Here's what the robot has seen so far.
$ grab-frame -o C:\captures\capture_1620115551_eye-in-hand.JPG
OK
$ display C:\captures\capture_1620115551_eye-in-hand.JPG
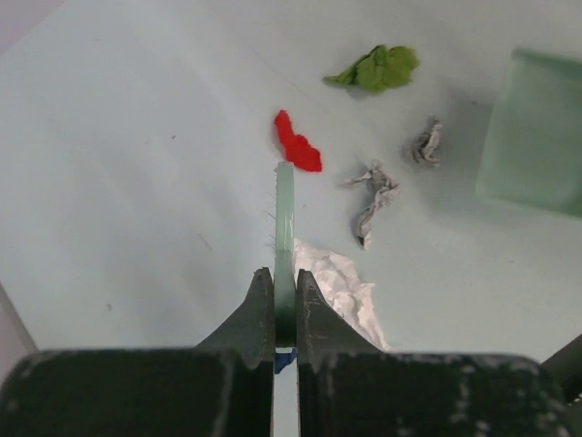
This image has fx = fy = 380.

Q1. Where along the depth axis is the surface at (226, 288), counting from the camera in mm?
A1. 426 mm

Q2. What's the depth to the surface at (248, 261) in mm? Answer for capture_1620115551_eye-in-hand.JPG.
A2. 426 mm

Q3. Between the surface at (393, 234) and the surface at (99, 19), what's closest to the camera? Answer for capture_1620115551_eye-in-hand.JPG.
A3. The surface at (393, 234)

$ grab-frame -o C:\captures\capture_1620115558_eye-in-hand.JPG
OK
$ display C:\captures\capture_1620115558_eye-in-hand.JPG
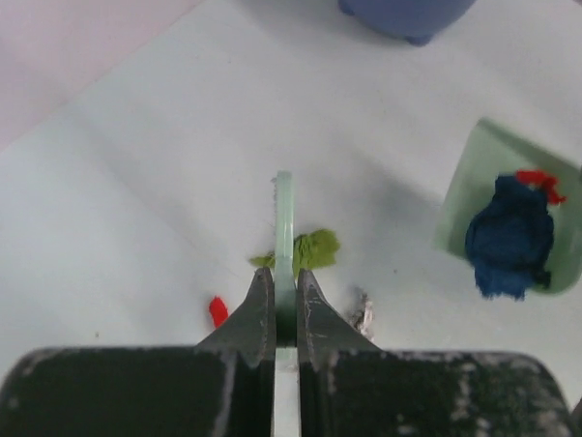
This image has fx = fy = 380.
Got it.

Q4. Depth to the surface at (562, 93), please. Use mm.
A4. 533 mm

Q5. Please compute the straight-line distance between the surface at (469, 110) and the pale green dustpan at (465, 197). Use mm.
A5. 228 mm

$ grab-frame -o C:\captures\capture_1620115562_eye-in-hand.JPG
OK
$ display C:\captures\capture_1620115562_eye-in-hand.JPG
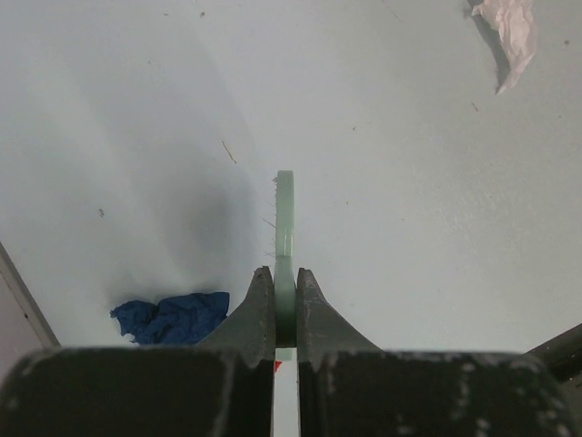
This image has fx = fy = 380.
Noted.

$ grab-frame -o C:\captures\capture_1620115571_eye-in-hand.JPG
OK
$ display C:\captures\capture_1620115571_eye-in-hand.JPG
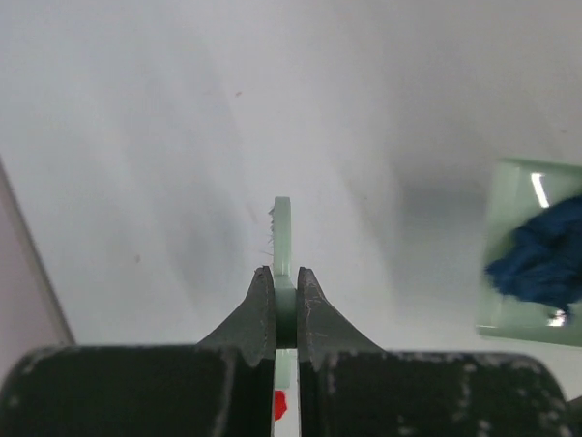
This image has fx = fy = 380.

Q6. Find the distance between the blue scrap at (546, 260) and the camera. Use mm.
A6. 293 mm

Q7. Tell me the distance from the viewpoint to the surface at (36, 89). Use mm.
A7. 442 mm

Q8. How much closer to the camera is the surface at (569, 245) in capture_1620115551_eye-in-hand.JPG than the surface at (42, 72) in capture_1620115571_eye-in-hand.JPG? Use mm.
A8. 61 mm

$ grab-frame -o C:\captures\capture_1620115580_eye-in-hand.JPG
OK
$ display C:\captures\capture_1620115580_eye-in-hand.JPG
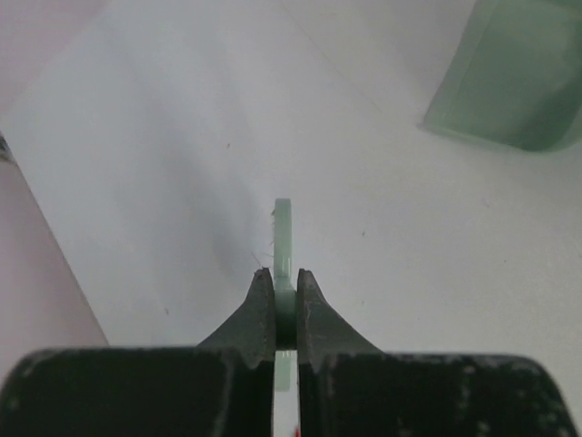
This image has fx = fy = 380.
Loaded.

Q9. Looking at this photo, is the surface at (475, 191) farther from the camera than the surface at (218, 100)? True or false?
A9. False

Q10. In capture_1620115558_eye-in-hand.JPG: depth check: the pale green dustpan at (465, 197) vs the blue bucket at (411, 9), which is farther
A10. The blue bucket

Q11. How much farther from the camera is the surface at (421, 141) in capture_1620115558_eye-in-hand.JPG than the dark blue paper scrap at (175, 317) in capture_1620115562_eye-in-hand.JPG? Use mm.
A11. 147 mm

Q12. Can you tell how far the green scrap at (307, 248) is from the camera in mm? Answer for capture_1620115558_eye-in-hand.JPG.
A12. 424 mm

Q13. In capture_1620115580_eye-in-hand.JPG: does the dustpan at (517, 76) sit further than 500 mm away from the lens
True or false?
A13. False

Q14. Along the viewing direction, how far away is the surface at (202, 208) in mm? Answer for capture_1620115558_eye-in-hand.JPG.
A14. 459 mm

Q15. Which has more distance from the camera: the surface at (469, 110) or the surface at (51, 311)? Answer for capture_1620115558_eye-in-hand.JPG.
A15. The surface at (469, 110)

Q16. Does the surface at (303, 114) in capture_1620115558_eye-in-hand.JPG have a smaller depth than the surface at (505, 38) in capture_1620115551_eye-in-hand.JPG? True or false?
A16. False

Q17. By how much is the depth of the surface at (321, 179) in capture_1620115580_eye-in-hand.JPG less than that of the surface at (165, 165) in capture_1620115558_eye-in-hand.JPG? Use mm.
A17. 72 mm

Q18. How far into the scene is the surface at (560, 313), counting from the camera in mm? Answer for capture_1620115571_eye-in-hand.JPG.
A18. 299 mm

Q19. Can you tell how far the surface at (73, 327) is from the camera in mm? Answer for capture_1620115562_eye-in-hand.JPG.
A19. 377 mm

